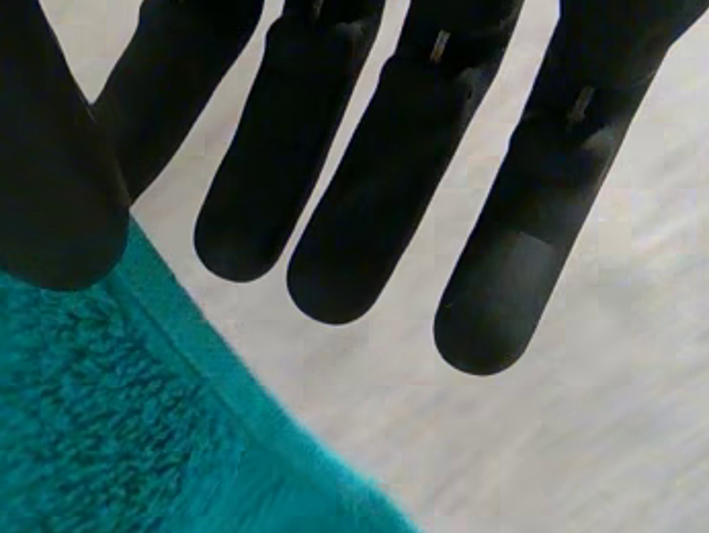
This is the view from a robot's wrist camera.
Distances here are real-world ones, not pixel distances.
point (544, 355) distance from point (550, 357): 4 mm
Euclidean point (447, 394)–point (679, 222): 187 mm
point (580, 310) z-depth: 559 mm
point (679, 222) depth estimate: 567 mm
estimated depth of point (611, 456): 556 mm
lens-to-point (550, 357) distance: 557 mm
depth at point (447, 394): 552 mm
